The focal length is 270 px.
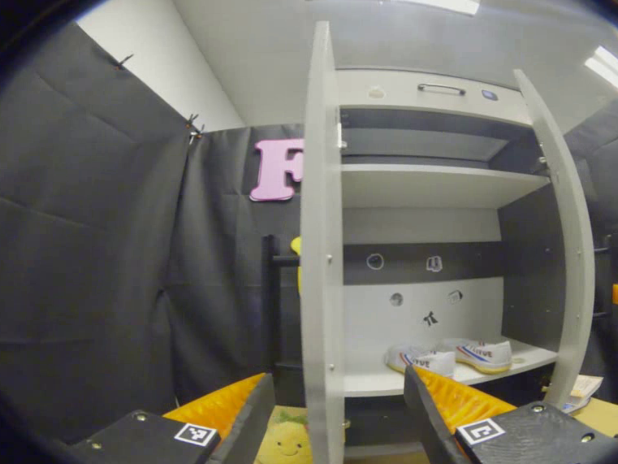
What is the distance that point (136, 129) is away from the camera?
0.664 meters

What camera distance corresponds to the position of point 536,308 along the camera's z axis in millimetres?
415

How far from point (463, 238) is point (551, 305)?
0.324 metres

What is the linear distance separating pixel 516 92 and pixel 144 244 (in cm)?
121.2

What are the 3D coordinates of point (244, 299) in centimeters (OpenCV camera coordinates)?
(-23.8, 27.5, 89.8)

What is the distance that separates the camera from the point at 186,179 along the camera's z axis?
3.046 ft

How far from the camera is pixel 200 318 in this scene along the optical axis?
81.8 cm

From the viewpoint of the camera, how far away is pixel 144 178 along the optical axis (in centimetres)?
72.2

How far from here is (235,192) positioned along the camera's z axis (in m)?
0.982

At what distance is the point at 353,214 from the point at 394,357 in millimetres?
407

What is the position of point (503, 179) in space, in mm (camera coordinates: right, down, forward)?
(406, -133, 429)

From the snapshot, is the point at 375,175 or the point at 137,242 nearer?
the point at 375,175

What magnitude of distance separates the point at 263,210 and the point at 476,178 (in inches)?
28.65

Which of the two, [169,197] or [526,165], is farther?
[169,197]

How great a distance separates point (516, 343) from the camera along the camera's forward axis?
0.448 metres

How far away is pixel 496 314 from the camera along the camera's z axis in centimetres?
56.9

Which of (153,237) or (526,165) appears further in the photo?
(153,237)

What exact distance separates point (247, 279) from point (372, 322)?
496 millimetres

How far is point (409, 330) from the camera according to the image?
599mm

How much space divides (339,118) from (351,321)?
21.95 inches

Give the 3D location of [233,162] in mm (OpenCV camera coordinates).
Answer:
(-313, -320, 1001)
